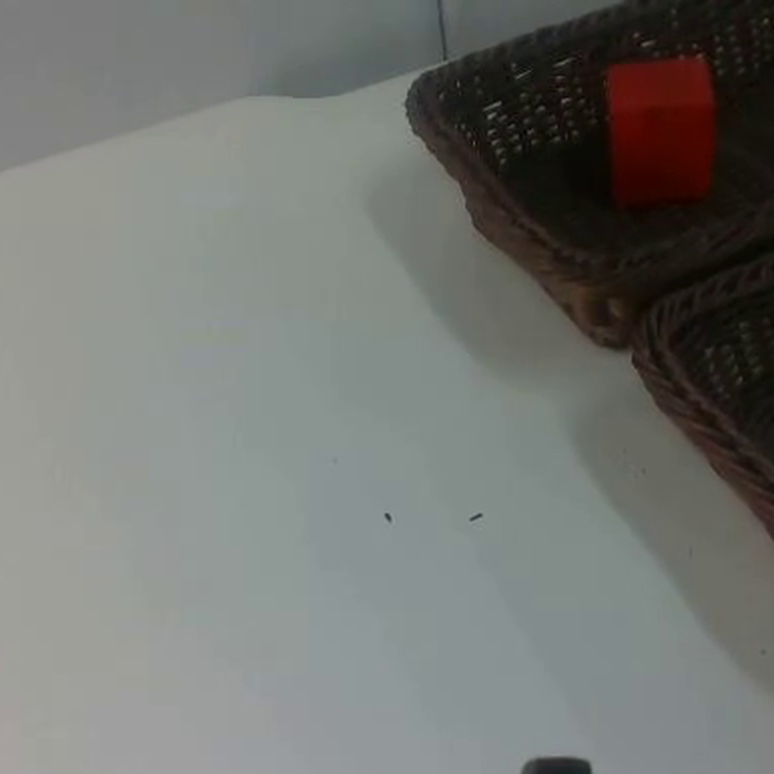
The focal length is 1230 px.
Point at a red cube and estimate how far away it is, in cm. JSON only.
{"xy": [658, 99], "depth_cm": 58.1}
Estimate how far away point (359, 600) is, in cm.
49.5
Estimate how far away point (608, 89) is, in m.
0.595
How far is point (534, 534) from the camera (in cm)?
50.9
